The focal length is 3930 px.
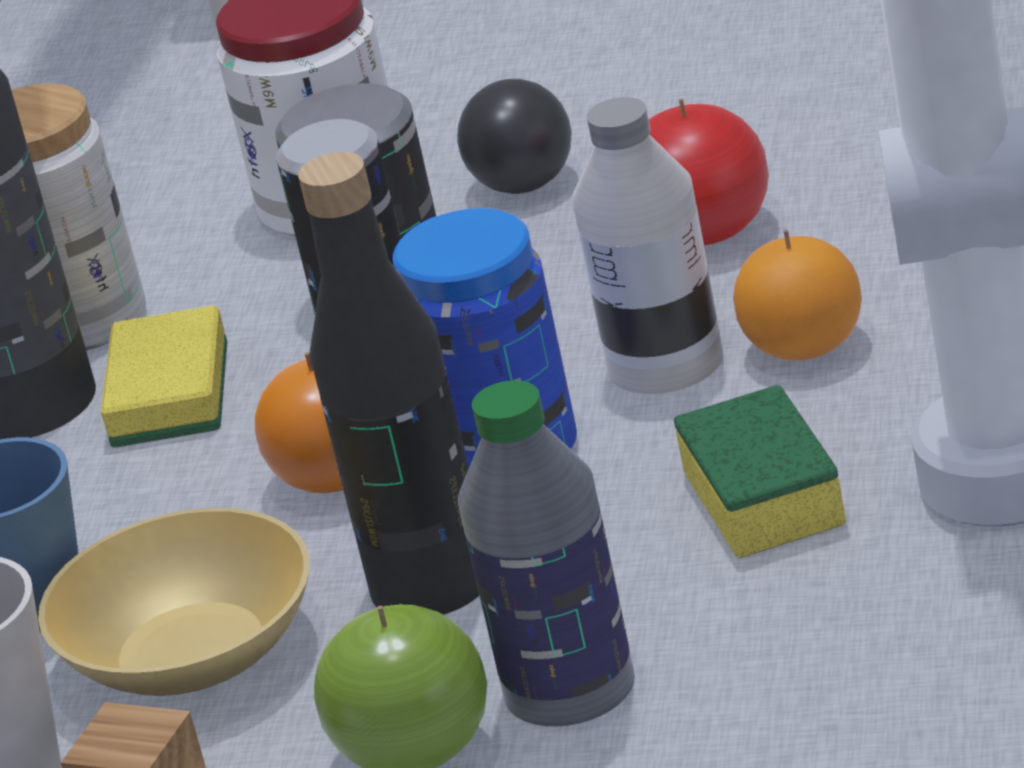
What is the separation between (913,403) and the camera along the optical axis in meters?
1.94

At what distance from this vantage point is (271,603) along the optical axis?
1882mm

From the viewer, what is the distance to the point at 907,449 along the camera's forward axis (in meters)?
1.91

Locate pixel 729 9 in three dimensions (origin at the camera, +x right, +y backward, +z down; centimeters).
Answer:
(13.0, -234.1, -22.3)

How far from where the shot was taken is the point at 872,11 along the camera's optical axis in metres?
2.30

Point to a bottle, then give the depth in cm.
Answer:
(385,401), 180.1 cm

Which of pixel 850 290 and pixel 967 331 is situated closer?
pixel 967 331

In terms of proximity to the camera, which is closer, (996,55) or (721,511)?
(996,55)

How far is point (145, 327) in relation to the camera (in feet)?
6.89

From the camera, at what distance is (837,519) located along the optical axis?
186.1 cm

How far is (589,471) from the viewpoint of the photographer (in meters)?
1.74

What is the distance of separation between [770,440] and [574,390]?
0.539ft

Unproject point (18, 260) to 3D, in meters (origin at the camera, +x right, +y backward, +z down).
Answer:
(-0.255, -2.026, -0.064)

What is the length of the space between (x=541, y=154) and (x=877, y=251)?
8.10 inches

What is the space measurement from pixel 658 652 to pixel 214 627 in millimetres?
224

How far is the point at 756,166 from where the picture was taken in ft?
6.83

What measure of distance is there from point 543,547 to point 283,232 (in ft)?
1.71
